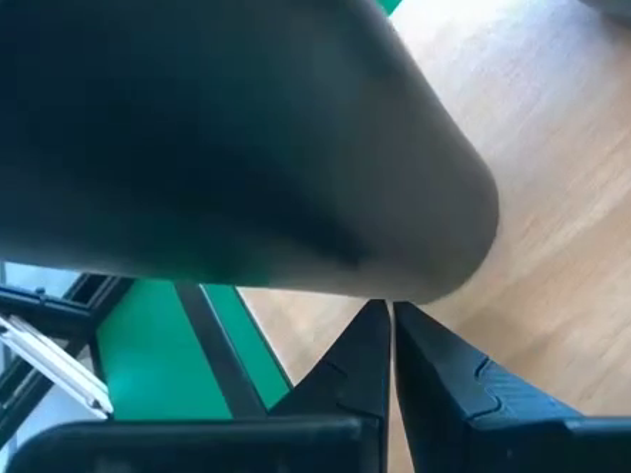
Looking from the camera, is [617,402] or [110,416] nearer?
[617,402]

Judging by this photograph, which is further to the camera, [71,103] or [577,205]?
[577,205]

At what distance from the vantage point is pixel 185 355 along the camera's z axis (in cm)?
45.1

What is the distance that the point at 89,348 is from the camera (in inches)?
22.05

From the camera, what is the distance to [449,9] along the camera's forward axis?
7.22 inches

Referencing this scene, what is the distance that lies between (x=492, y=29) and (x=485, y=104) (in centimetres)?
3.3

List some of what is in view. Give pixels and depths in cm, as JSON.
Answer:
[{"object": "black cup", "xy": [188, 143], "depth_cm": 5.9}]

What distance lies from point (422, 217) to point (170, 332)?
0.43m

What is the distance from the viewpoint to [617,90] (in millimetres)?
127

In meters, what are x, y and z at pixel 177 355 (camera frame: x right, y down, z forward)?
(-0.132, 0.115, 0.459)

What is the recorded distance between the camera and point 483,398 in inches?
2.41

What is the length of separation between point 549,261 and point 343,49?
0.09 metres

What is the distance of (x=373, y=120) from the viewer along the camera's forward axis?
78 mm

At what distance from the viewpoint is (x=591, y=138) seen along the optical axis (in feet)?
0.42

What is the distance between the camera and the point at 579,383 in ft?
0.35

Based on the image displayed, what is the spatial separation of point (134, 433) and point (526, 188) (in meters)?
0.13

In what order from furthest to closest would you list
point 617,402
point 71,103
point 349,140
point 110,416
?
point 110,416 → point 617,402 → point 349,140 → point 71,103

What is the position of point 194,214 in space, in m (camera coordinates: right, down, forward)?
(-0.017, -0.003, 0.067)
